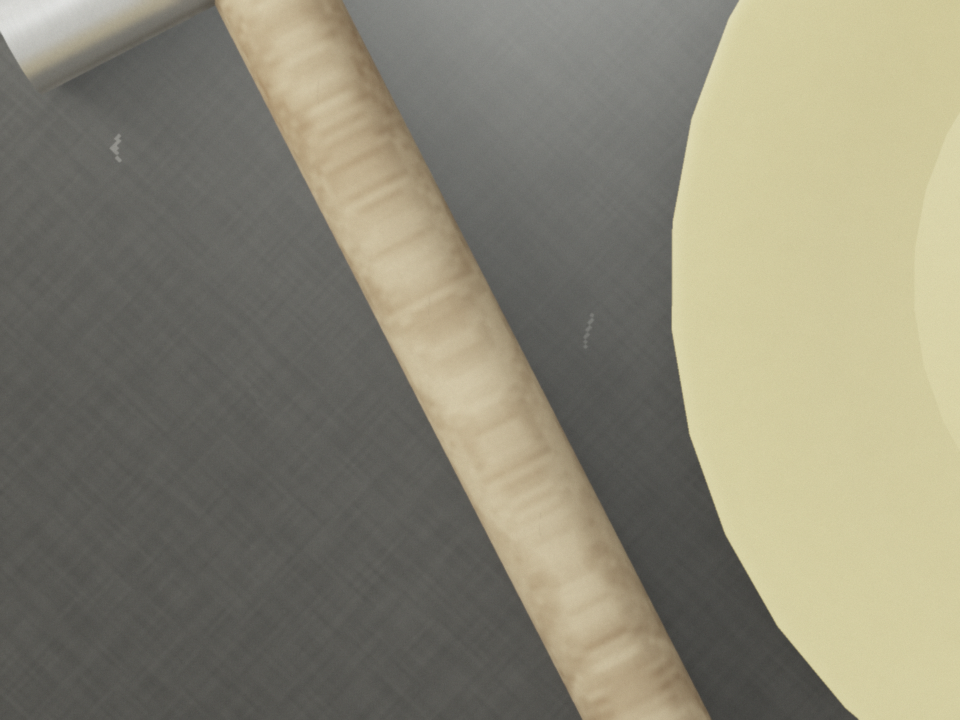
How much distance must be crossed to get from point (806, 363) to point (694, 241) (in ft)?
0.12

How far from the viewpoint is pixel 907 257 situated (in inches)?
22.71

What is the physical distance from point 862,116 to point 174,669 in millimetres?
195

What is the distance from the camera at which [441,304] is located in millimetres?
556

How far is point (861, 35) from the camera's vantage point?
567 mm

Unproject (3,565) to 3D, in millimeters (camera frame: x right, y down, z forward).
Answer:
(-106, 46, 583)

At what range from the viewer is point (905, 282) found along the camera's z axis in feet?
1.89

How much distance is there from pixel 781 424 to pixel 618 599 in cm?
5.2

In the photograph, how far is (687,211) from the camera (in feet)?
1.83

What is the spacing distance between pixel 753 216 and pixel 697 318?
26 millimetres

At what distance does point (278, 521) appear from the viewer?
582 mm

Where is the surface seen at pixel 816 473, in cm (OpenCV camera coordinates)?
(7.3, 2.5, 56.7)

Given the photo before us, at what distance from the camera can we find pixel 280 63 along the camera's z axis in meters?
0.56

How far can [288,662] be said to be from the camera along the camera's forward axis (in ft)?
1.91

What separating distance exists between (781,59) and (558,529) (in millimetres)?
112

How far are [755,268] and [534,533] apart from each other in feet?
0.24

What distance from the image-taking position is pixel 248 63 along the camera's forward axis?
0.56m

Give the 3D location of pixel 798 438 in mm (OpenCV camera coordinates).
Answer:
(69, 17, 567)
